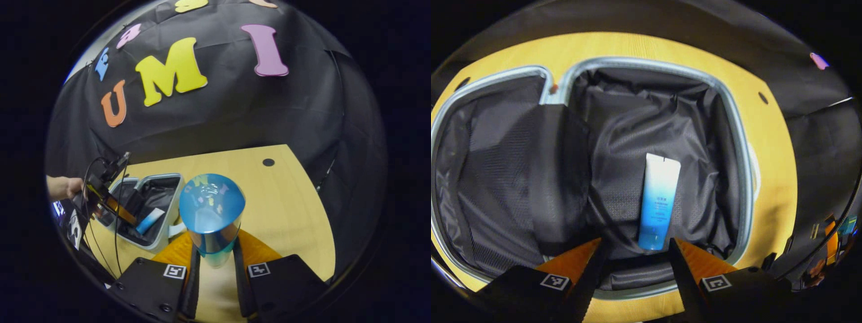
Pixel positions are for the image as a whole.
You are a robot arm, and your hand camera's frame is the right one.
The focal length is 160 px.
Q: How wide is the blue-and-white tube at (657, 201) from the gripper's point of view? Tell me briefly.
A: I'd put it at 3.8 centimeters.
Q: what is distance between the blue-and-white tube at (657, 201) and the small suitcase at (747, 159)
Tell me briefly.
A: I'd say 12.4 centimeters.
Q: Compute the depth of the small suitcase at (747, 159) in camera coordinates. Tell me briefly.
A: Estimated at 15.8 centimeters.
